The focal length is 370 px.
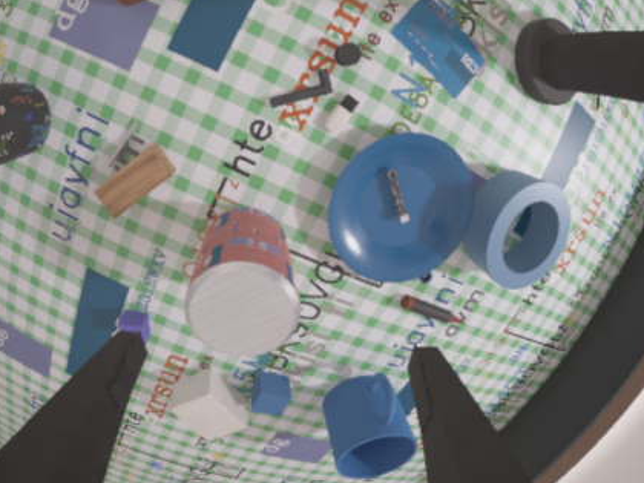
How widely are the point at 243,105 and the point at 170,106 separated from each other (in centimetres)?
6.0

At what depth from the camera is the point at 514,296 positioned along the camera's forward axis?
41.1 cm

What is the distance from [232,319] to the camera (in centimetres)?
22.3

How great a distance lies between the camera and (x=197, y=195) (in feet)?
0.973

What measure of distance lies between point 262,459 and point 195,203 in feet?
1.248

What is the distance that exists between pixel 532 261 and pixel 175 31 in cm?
40.2

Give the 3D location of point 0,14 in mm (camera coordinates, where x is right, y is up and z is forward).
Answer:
(-291, 193, 192)

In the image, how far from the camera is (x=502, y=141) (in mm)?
325

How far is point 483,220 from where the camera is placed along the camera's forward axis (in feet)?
1.047

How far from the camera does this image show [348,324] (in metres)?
0.377

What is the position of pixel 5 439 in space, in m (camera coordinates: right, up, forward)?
(-0.521, -0.368, 0.400)

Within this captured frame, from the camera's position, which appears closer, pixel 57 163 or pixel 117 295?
pixel 57 163

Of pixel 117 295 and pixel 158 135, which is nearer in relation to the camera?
pixel 158 135

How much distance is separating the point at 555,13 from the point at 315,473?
676mm

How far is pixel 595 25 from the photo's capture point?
11.42 inches

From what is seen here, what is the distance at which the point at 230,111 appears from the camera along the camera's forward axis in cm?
27.3
